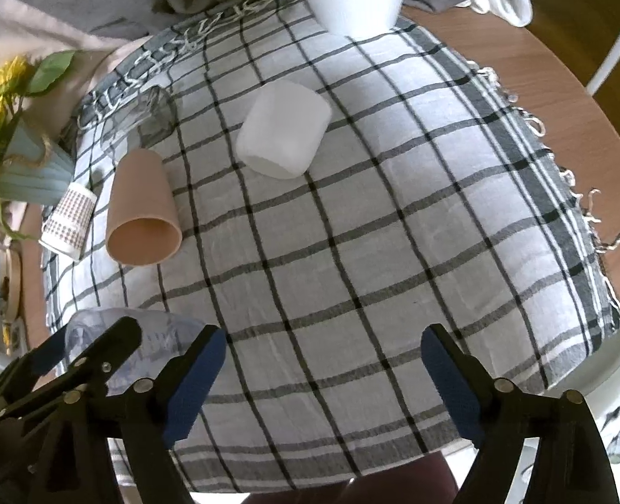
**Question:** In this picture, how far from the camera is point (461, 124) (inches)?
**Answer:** 8.6 in

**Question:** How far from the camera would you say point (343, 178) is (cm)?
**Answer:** 23.5 cm

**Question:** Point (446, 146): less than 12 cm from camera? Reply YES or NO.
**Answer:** NO

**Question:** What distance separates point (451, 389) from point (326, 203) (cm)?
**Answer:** 18.3 cm

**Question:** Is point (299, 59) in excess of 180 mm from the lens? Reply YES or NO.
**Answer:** YES

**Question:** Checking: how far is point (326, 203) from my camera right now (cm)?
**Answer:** 23.4 cm

